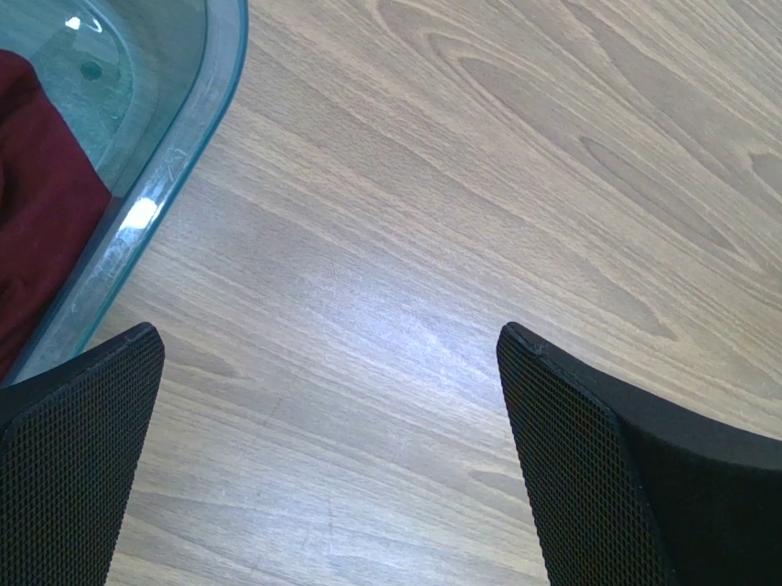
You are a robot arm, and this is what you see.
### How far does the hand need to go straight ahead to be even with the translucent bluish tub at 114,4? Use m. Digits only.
0.189

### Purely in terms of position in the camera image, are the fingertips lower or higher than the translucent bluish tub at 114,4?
lower

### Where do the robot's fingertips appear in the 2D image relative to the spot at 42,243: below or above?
below

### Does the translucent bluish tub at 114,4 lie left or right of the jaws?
left

